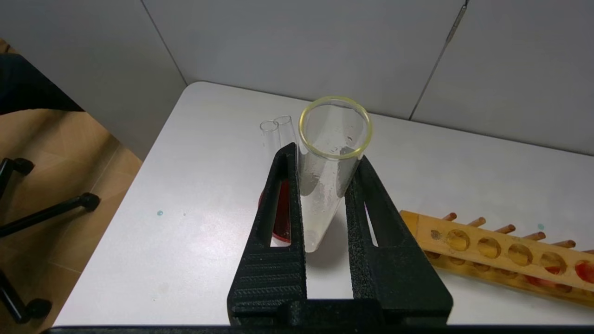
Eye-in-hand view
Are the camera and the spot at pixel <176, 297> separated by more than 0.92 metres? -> Nope.
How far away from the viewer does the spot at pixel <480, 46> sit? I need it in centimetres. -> About 33.6 centimetres.
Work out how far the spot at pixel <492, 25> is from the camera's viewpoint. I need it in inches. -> About 12.3 inches.
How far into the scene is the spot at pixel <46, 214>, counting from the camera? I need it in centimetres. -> About 112.2 centimetres.
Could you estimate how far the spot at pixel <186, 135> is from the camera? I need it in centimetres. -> About 49.2 centimetres.
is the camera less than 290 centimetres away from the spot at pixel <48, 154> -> Yep.
